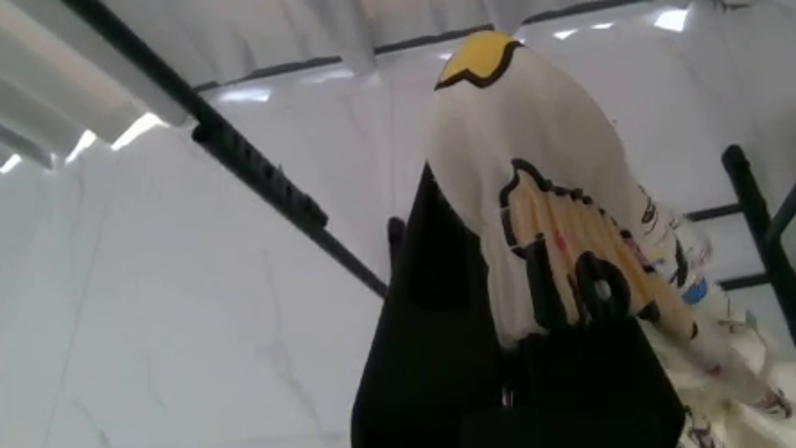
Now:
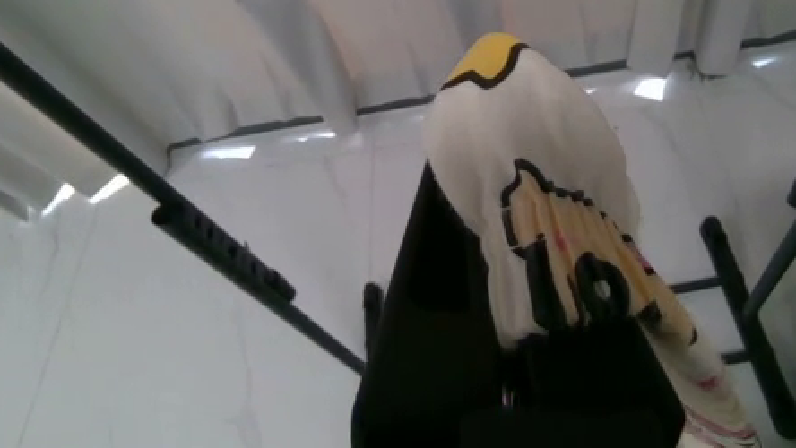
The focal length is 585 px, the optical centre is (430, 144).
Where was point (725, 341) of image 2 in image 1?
[745, 265]
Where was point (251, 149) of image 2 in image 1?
[270, 91]
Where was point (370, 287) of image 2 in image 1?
[394, 221]
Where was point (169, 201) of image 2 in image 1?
[208, 120]
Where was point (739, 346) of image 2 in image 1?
[760, 269]
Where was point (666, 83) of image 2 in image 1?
[686, 14]
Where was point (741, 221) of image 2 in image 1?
[763, 150]
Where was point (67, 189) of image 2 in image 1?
[88, 135]
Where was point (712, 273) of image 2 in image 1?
[734, 200]
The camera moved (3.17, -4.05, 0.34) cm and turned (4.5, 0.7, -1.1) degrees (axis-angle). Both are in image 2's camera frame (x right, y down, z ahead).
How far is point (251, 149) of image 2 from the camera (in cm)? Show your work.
Same point in image 1: (270, 91)
Lens distortion: small
Corrected for the turn = (270, 91) rotated by (-4.5, -0.7, 1.1) degrees = (264, 134)
Disparity in y = 134 - 149 = -15 px
Pixels from centre = 134 - 144 = -10 px
Depth = (focal length * move down - pixels from centre * move ahead) / disparity = (585 * (-4.05) - (-10) * 0.34) / (-15) = (-2369.25 - (-3.4)) / (-15) = -2365.85 / (-15) = 157.7 cm
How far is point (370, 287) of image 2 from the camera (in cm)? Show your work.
Same point in image 1: (394, 221)
Lens distortion: small
Corrected for the turn = (394, 221) rotated by (-4.5, -0.7, 1.1) degrees = (384, 268)
Disparity in y = 268 - 287 = -19 px
Pixels from centre = 268 - 144 = 124 px
Depth = (focal length * move down - pixels from centre * move ahead) / disparity = (585 * (-4.05) - 124 * 0.34) / (-19) = (-2369.25 - 42.16) / (-19) = -2411.41 / (-19) = 126.9 cm
